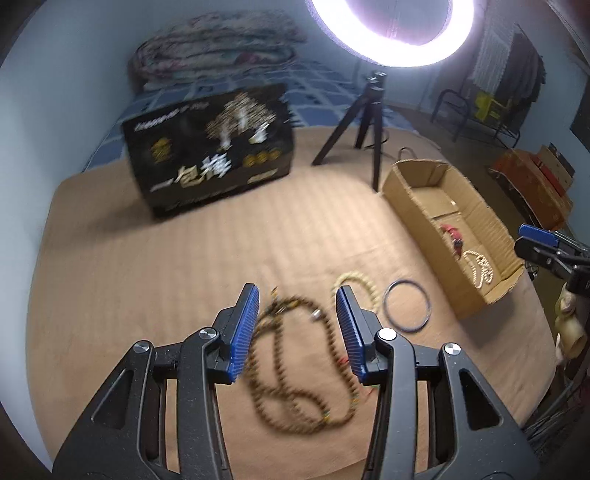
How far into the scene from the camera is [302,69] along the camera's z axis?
958 mm

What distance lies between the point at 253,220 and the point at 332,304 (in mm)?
153

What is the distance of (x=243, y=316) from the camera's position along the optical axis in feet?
0.299

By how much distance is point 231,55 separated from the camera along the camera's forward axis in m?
0.719

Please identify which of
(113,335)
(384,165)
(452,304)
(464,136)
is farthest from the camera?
(464,136)

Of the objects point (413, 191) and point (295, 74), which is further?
point (295, 74)

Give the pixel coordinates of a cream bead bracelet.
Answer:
(360, 280)

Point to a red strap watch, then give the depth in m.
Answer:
[454,236], 0.248 m

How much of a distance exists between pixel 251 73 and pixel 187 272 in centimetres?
95.0

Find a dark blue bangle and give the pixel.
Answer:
(406, 308)

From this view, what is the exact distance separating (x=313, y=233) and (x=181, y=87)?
858 millimetres

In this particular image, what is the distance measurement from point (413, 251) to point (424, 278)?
46 millimetres

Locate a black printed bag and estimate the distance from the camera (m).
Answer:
(210, 148), 0.272 m

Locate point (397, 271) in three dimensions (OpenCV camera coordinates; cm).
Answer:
(13.6, 5.2, 27.9)

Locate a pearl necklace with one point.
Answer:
(479,268)

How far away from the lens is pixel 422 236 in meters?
0.289

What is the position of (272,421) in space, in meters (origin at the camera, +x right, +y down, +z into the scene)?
(-0.022, 0.181, 0.161)

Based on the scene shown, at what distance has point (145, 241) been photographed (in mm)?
268

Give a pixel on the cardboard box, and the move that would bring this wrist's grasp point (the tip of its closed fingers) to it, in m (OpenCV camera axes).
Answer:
(424,229), offset (0.179, -0.039, 0.148)

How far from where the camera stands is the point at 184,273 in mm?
250

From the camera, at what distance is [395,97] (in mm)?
1624

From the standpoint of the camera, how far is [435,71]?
1382mm

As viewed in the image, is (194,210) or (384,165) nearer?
(194,210)
